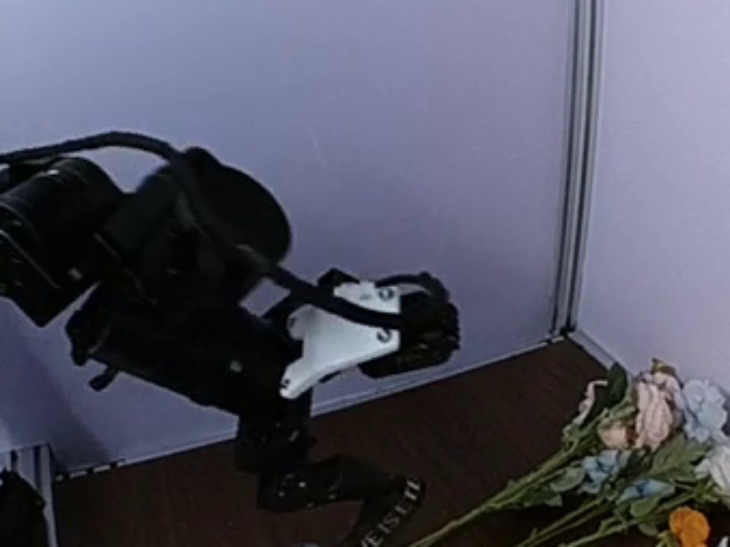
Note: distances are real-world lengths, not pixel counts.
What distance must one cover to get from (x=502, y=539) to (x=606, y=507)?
11.5cm

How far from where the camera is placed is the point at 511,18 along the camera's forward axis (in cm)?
81.2

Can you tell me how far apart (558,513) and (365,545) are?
0.402 metres

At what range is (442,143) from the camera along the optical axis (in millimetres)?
849

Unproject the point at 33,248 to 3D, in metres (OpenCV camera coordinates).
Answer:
(-0.159, -0.011, 0.327)

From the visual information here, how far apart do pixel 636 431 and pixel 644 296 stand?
0.732 ft

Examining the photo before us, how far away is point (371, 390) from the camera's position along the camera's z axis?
2.993 ft

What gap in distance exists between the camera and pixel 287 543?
0.696 metres

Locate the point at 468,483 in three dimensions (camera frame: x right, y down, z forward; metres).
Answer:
(0.112, 0.227, 0.764)

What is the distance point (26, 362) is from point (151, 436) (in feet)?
0.608

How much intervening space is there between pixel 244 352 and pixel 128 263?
0.080 m

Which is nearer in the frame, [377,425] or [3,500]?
[3,500]

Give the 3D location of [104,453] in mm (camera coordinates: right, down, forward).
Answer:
(-322, 225, 852)

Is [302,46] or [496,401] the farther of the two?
[496,401]

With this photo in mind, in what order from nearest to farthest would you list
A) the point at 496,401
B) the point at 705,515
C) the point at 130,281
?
1. the point at 130,281
2. the point at 705,515
3. the point at 496,401

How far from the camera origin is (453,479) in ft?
2.532

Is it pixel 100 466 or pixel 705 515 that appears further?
pixel 100 466

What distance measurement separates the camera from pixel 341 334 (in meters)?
0.361

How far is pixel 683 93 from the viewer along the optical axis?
743mm

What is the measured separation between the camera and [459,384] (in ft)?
2.999

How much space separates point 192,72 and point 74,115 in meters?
0.125

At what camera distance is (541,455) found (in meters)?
0.797

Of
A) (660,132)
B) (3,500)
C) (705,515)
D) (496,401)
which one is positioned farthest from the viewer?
(496,401)
